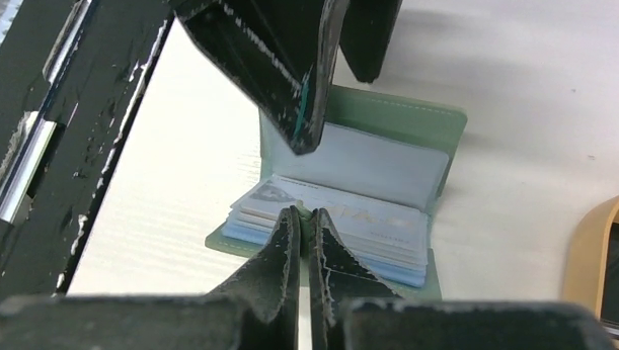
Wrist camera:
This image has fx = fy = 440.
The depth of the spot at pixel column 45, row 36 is 12.2 in.
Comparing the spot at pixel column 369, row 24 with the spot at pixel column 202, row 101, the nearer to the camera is the spot at pixel column 369, row 24.
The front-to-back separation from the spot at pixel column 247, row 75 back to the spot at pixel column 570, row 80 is 3.2 in.
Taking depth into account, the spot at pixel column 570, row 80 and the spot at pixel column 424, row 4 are 4.1 in apart.
